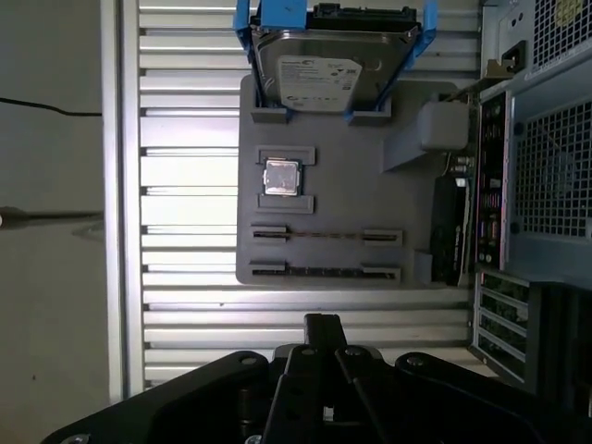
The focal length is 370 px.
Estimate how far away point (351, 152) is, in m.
0.360
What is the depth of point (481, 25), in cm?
36.1
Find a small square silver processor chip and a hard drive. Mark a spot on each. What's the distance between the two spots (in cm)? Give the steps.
Small square silver processor chip: at (282, 173), depth ≈ 34.9 cm
Hard drive: at (338, 65), depth ≈ 24.9 cm
Offset in the image plane ≈ 7.3 cm
Depth offset = 34.9 - 24.9 = 10.0 cm
Distance = sqrt(offset in the image plane^2 + depth offset^2) = sqrt(7.3^2 + 10.0^2) = 12.4 cm
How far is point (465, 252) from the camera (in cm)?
29.4
